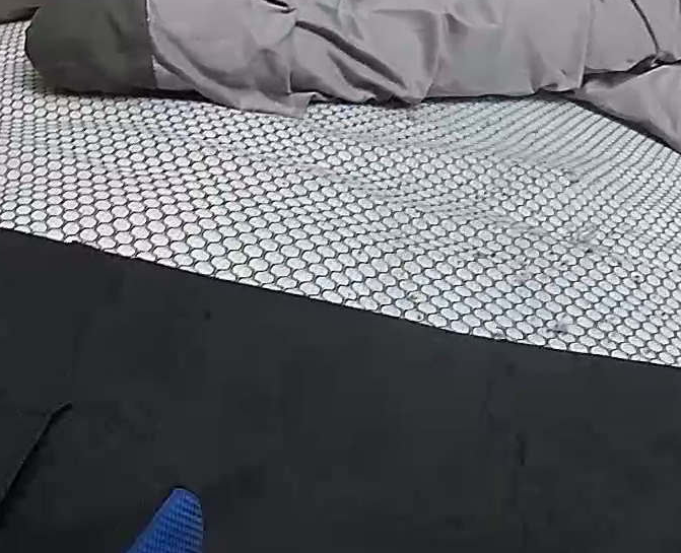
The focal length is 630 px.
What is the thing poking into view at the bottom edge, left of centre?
It is a blue, textured piece with a rounded tip, possibly a gripper finger.
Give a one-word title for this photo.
Fabrics
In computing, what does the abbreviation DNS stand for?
Domain Name System
Estimate the camera's range to the point @ (377, 481). (in metres)
0.196 m
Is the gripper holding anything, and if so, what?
No held object can be seen in the photo.
